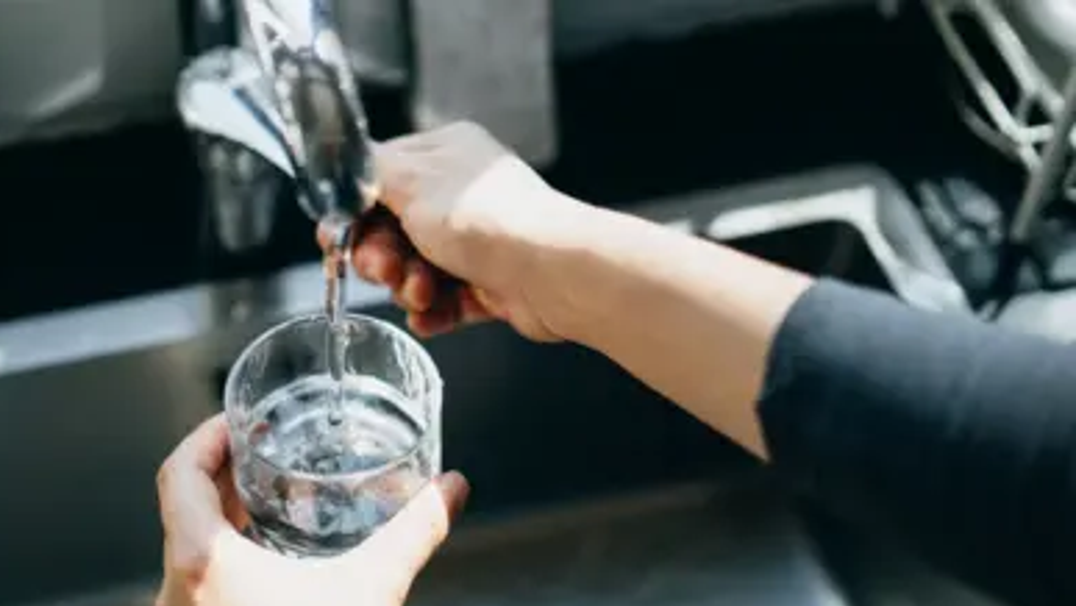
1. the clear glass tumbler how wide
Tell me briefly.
Approximately 0.079 m.
